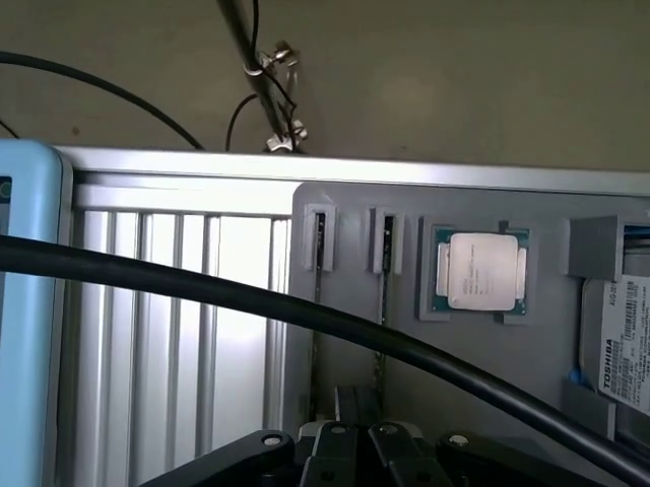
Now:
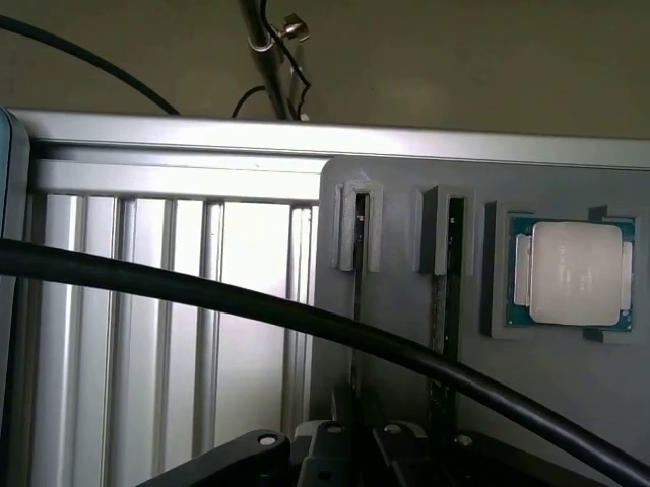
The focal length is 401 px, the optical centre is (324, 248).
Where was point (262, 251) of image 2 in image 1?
[249, 254]
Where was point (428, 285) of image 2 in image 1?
[375, 280]
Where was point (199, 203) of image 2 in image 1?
[201, 217]
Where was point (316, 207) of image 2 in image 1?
[290, 221]
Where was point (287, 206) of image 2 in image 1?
[269, 219]
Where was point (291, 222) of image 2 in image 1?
[272, 232]
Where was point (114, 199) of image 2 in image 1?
[136, 214]
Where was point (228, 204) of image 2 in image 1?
[223, 218]
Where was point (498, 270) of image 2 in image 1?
[424, 269]
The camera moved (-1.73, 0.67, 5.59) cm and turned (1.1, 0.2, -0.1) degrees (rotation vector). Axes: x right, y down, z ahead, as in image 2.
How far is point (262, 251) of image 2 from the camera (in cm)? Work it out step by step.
In image 1: (249, 254)
Lens distortion: small
Corrected for the turn = (249, 254) rotated by (-1.1, -0.2, 0.1) degrees = (247, 262)
Shift in x = 247 - 262 = -15 px
Pixels from centre = 247 - 324 = -77 px
Depth = (focal length * move right - pixels from centre * move ahead) / shift = (401 * (-1.73) - (-77) * 5.59) / (-15) = (-693.73 - (-430.43)) / (-15) = -263.3 / (-15) = 17.6 cm
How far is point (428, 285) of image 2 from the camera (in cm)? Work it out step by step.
In image 1: (375, 280)
Lens distortion: small
Corrected for the turn = (375, 280) rotated by (-1.1, -0.2, 0.1) degrees = (374, 288)
Shift in x = 374 - 428 = -54 px
Pixels from centre = 374 - 324 = 50 px
Depth = (focal length * move right - pixels from centre * move ahead) / shift = (401 * (-1.73) - 50 * 5.59) / (-54) = (-693.73 - 279.5) / (-54) = -973.23 / (-54) = 18.0 cm
